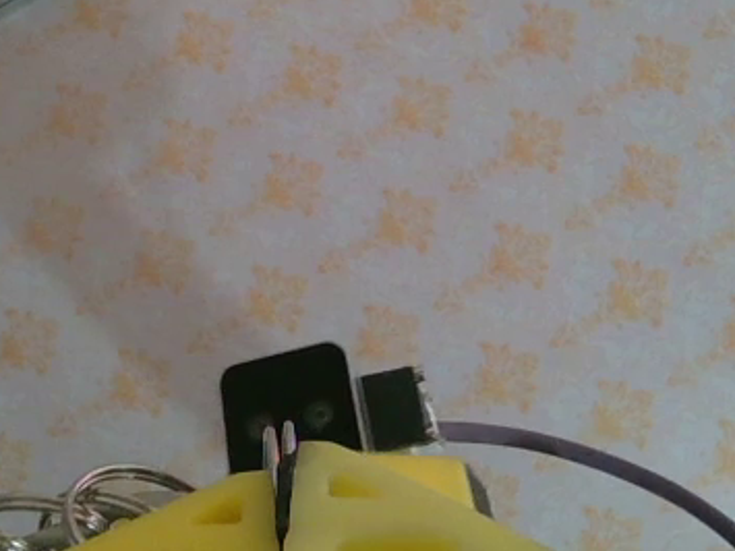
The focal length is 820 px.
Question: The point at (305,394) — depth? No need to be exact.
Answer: roughly 10 inches

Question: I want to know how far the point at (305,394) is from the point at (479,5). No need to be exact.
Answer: roughly 20 inches

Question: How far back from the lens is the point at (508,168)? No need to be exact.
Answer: roughly 26 inches

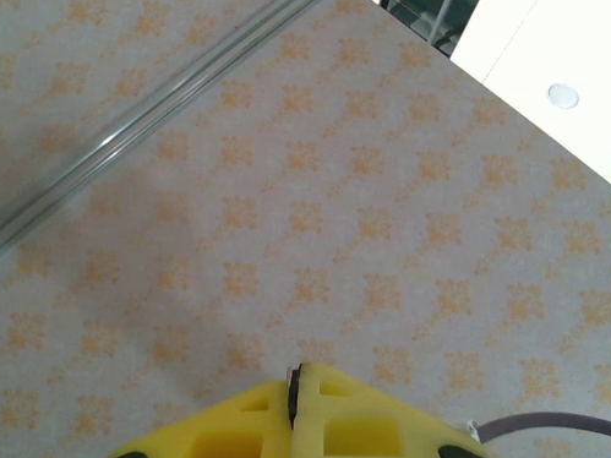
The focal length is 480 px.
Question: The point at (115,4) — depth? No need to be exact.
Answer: roughly 20 inches

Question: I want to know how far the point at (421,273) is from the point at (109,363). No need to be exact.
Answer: roughly 17 inches

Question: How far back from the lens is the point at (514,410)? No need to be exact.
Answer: roughly 24 inches

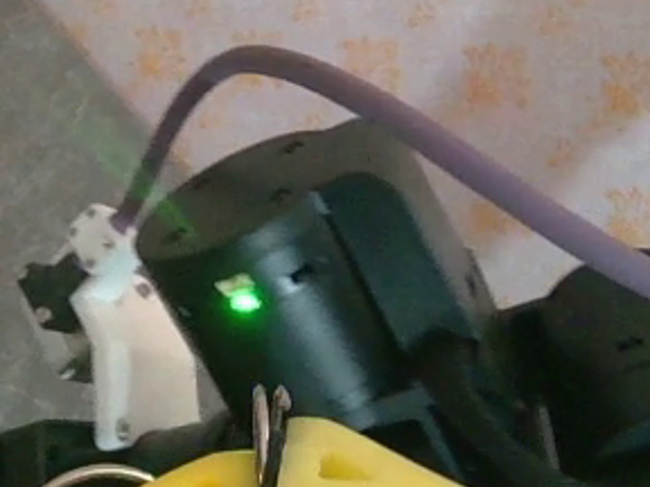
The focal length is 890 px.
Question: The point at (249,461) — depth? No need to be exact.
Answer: roughly 3 inches

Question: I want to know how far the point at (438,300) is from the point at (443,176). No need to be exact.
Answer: roughly 19 inches

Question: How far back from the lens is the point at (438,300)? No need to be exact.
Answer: roughly 8 inches

